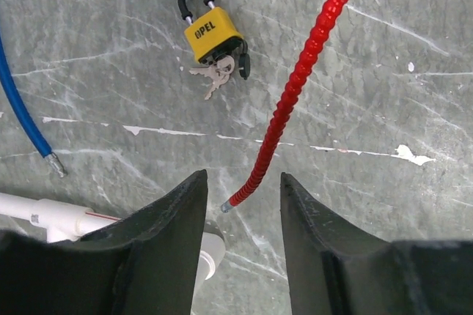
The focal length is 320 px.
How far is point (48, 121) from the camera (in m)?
0.387
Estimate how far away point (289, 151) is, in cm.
32.8
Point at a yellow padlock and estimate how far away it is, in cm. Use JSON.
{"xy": [213, 36], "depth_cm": 29.7}
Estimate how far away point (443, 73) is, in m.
0.286
